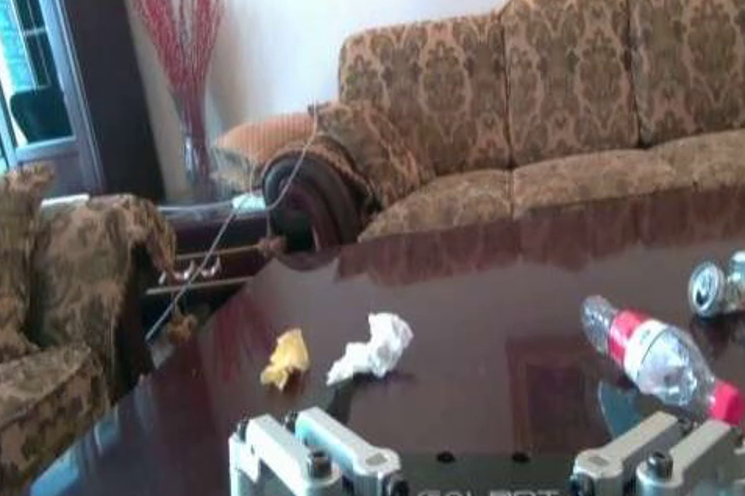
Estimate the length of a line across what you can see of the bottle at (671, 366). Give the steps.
Physical size ≈ 20.7 cm
Opposite edges: (583, 322), (744, 402)
Apparent size = √((744 - 583)² + (402 - 322)²) = 180 px
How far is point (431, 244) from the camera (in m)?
1.172
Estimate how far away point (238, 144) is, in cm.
211.3
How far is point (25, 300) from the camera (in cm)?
119.2
